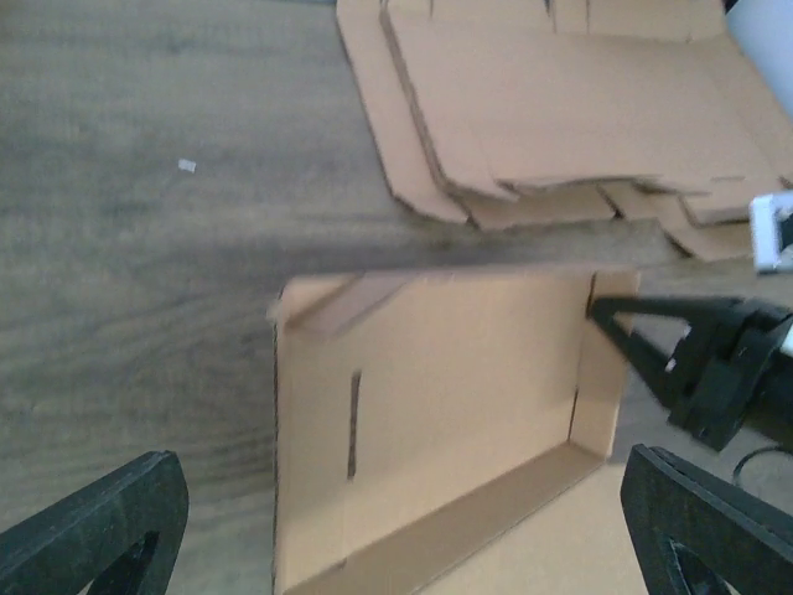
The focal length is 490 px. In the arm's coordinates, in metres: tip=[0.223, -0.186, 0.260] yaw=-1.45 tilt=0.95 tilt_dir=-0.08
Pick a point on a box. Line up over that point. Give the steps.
Box: at (447, 399)
Spot straight below the gripper: (321, 522)
Error right in the image ≈ 0.062 m
Error up in the image ≈ 0.059 m
Image right, in the arm's axes = (cos(yaw), sin(yaw)) = (cos(-1.45), sin(-1.45)) = (0.121, -0.993)
Image up, in the arm's axes = (-sin(yaw), cos(yaw)) = (0.993, 0.121)
Move = error right · image right + error up · image up = 0.062 · (0.121, -0.993) + 0.059 · (0.993, 0.121) = (0.066, -0.054) m
Goal = tip + move = (0.223, -0.186) + (0.066, -0.054) = (0.289, -0.240) m
Distance to move = √(0.066² + (-0.054)²) = 0.085 m
Lined up before moving (within 0.02 m)? 0.085 ≥ 0.02, so no
